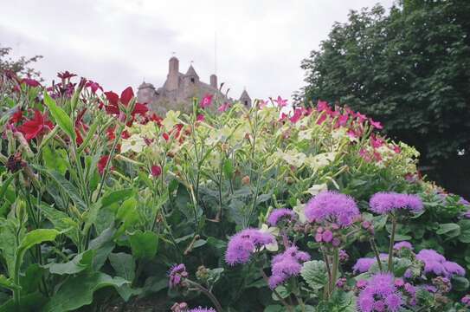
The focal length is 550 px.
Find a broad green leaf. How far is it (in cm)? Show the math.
Pixel: (60, 116)
Edge pixels: (44, 92), (74, 139)
Apparent size = √((74 − 44)² + (139 − 92)²) = 56 px
Physical size ≈ 7.2 cm
Distance from the camera = focal length × physical size / apparent size = 550 × 7.2 / 56 = 70.7 cm
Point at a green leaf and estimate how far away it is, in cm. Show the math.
Pixel: (64, 185)
Edge pixels: (33, 165), (86, 205)
Apparent size = √((86 − 33)² + (205 − 165)²) = 66 px
Physical size ≈ 8.7 cm
Distance from the camera = focal length × physical size / apparent size = 550 × 8.7 / 66 = 72.5 cm
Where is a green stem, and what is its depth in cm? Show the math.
Pixel: (392, 243)
Edge pixels: (389, 271), (394, 216)
Apparent size = √((394 − 389)² + (271 − 216)²) = 55 px
Physical size ≈ 7.6 cm
Distance from the camera = focal length × physical size / apparent size = 550 × 7.6 / 55 = 76.0 cm
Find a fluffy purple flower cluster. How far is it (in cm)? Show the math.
Pixel: (331, 209)
Edge pixels: (305, 206), (358, 211)
Apparent size = √((358 − 305)² + (211 − 206)²) = 53 px
Physical size ≈ 6.7 cm
Distance from the camera = focal length × physical size / apparent size = 550 × 6.7 / 53 = 69.5 cm
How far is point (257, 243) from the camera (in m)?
0.74
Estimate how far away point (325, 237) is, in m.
0.66
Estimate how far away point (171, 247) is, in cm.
85.4
